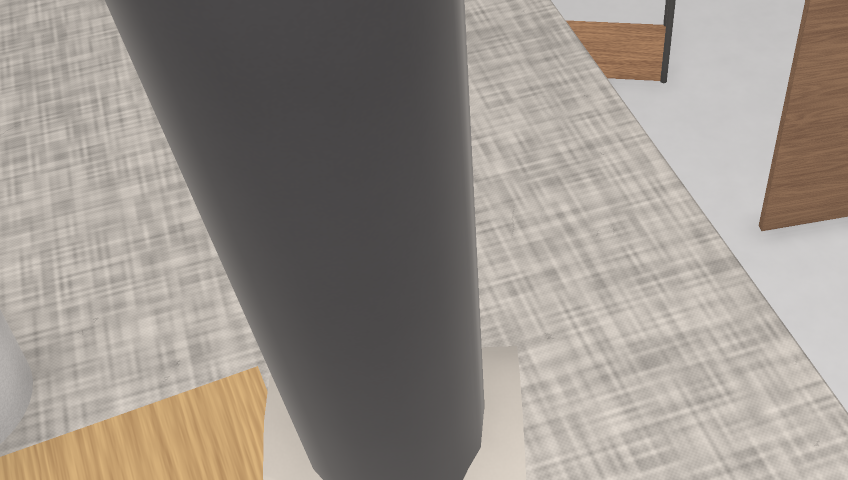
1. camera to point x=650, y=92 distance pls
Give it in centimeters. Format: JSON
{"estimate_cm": 214.1}
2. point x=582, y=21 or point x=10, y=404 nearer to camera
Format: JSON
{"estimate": "point x=10, y=404"}
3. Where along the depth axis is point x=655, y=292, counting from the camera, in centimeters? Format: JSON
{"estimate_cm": 56.5}
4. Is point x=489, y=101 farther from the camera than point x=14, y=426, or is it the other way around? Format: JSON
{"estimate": "point x=489, y=101"}
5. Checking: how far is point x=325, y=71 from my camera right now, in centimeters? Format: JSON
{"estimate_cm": 14.3}
